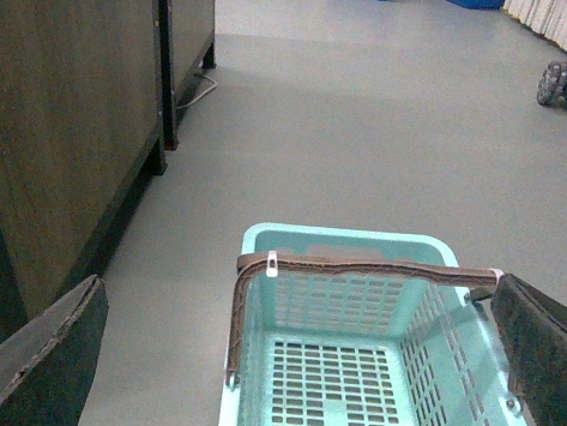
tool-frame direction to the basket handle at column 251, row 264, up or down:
Down.
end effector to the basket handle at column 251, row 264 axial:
28.9 cm.
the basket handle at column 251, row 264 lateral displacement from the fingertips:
Left by 0.8 cm.
